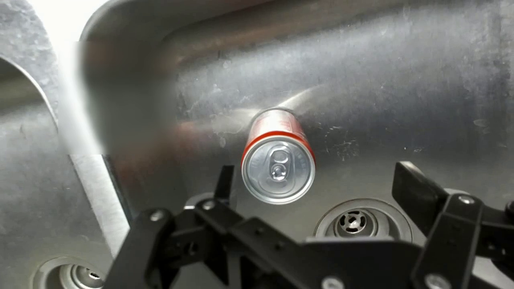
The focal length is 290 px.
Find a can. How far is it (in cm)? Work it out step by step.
Position in the image: (277, 161)
Edge pixels: (242, 156), (314, 156)
Size in the image = 314 - 242 = 72 px
Physical size ≈ 5.3 cm
Distance from the camera = focal length * physical size / size in the image = 290 * 5.3 / 72 = 21.3 cm
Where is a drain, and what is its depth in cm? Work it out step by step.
Position in the image: (363, 217)
Edge pixels: (323, 216), (406, 221)
Size in the image = sqrt((406 - 323)^2 + (221 - 216)^2) = 83 px
Physical size ≈ 9.6 cm
Distance from the camera = focal length * physical size / size in the image = 290 * 9.6 / 83 = 33.5 cm
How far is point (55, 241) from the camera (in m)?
0.335
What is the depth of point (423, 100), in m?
0.302
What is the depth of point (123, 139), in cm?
22.2
